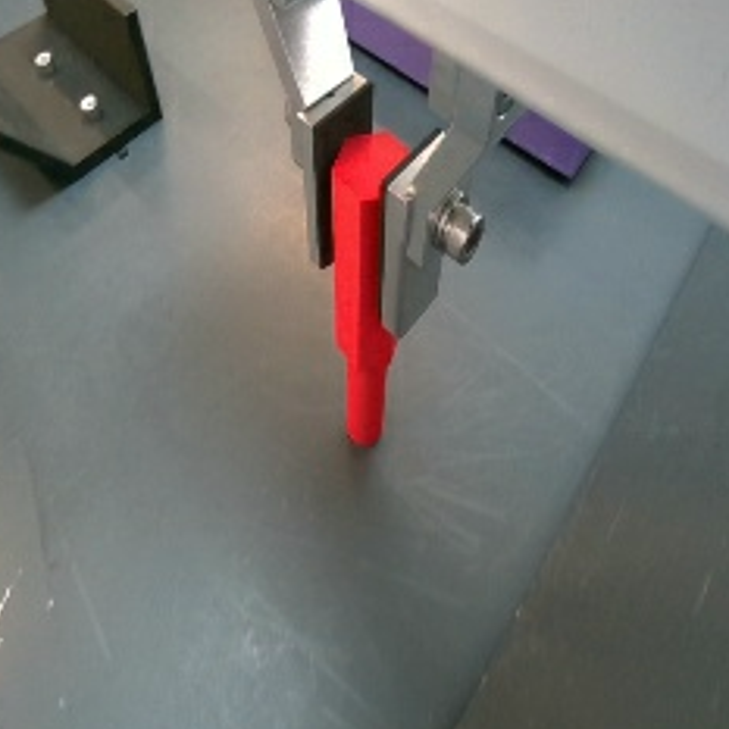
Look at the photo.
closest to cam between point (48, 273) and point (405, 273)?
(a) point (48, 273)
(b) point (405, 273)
b
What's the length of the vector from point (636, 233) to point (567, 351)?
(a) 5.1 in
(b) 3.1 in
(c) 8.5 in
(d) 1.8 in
b
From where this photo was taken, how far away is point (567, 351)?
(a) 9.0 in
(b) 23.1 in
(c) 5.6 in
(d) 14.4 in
a
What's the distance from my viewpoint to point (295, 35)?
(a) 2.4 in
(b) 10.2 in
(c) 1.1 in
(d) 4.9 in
d
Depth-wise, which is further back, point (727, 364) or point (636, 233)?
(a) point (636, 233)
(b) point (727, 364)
a
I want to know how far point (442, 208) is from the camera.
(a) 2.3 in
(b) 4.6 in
b
